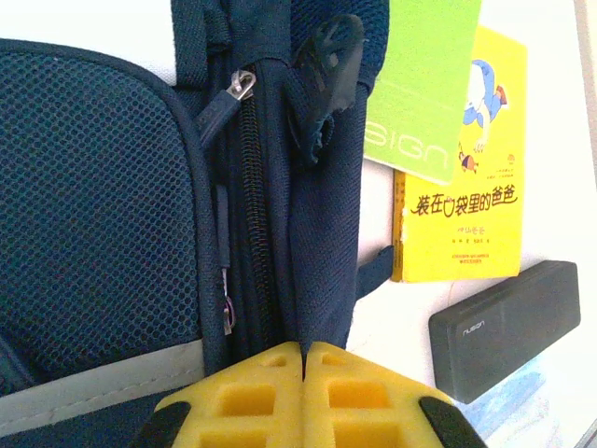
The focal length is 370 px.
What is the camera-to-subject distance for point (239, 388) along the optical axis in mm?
71

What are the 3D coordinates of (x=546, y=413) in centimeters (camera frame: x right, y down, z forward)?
(26.5, 20.4, 38.9)

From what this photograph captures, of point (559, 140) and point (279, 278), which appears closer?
point (279, 278)

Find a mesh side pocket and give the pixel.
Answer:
(93, 215)

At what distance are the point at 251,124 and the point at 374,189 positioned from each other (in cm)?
16.6

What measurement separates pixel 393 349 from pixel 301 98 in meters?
0.22

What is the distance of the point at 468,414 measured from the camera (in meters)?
0.32

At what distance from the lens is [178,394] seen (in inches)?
2.63

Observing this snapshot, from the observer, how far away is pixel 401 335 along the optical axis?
278 millimetres

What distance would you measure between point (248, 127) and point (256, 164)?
1.2 cm

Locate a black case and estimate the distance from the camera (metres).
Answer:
(504, 327), 0.307 metres

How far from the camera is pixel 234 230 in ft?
0.35

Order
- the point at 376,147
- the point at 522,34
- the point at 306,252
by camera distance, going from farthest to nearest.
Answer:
1. the point at 522,34
2. the point at 376,147
3. the point at 306,252

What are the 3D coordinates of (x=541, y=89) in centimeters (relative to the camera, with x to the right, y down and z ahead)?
(25.2, -13.9, 37.6)

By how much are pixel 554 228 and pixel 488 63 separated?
0.20 m

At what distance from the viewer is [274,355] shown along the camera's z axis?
8.2 cm

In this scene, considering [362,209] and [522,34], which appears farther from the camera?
[522,34]

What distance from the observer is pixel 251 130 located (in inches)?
4.30

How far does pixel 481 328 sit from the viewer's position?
29.3 centimetres
